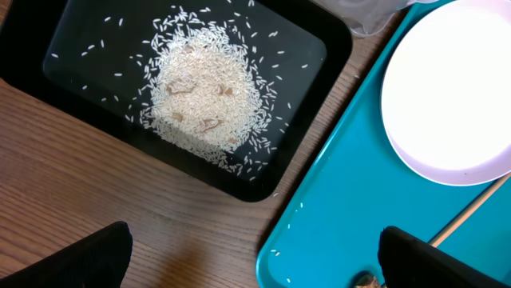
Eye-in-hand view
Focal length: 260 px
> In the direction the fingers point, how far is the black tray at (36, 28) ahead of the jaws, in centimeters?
18.7 centimetres.
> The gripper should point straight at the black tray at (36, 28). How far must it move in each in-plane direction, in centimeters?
20.1 centimetres to the left, 6.4 centimetres up.
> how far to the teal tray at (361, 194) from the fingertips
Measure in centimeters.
23.1 centimetres.
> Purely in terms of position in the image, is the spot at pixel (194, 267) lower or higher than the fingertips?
Lower.
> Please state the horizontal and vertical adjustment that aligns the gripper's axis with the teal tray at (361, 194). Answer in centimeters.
11.9 centimetres to the right, 10.7 centimetres down.
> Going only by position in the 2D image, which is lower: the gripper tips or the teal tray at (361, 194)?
The gripper tips.
